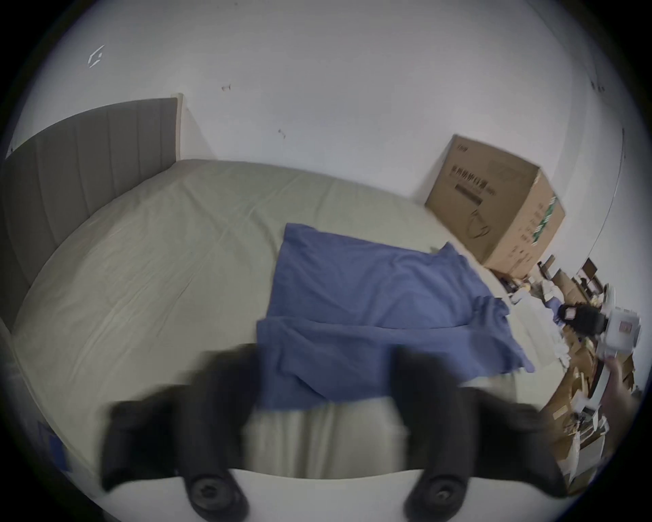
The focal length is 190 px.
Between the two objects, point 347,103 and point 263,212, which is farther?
point 347,103

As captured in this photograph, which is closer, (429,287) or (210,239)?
(210,239)

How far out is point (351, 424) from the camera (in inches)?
6.94

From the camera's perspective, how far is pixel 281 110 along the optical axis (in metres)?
0.736

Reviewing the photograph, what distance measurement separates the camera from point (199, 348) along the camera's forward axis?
19.9 cm

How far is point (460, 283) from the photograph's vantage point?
453 millimetres

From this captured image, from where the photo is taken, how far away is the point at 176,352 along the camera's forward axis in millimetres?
182

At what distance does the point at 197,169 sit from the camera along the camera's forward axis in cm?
67.5

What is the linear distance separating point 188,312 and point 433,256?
609 mm

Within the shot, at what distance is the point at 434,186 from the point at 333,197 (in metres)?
0.760

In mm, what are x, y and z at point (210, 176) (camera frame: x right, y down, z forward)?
(-457, -336, 624)

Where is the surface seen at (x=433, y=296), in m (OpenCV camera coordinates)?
(0.247, 0.080, 0.399)

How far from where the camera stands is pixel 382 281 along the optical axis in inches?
15.49

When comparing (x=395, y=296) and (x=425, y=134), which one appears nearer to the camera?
(x=395, y=296)

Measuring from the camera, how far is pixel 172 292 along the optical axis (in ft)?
0.794

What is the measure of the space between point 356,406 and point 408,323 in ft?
0.598

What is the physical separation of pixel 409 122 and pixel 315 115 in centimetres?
49.3

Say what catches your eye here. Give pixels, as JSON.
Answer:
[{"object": "grey padded headboard", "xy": [88, 159]}]
